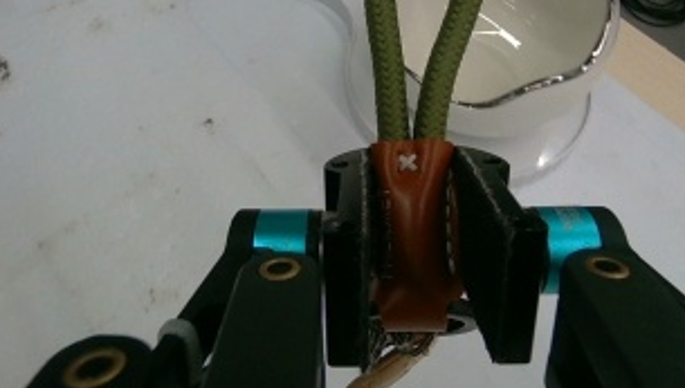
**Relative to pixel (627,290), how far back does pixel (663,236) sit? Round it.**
~22 centimeters.

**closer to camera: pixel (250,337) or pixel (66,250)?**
Pixel (250,337).

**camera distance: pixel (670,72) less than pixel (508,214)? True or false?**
False.

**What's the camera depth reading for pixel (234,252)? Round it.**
~8 centimeters.

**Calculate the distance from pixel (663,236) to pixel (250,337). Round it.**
~31 centimeters.

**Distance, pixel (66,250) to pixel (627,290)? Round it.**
~29 centimeters.

